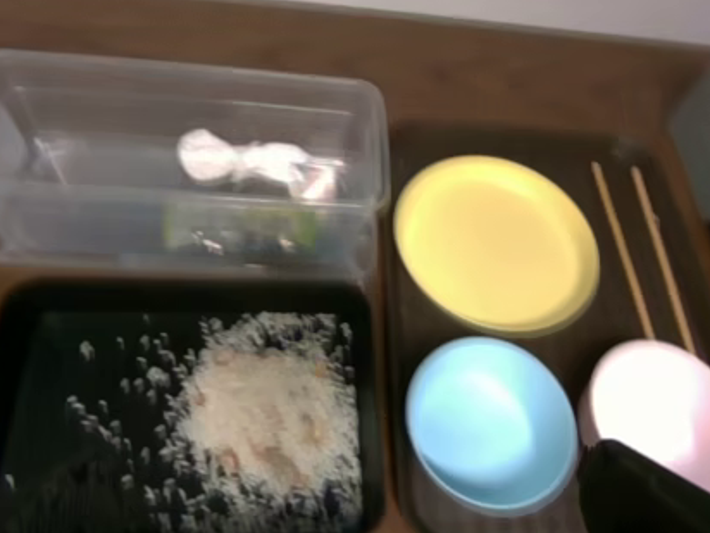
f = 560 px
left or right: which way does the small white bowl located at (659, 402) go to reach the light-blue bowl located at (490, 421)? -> left
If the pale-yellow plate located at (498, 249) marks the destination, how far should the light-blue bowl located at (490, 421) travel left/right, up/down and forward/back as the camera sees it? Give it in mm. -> right: 30; up: 134; forward: 89
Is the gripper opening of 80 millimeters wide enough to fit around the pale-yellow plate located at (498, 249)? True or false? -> false
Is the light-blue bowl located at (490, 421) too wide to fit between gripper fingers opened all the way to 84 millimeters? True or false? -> true
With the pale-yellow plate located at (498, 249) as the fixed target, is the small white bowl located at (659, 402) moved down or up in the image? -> up
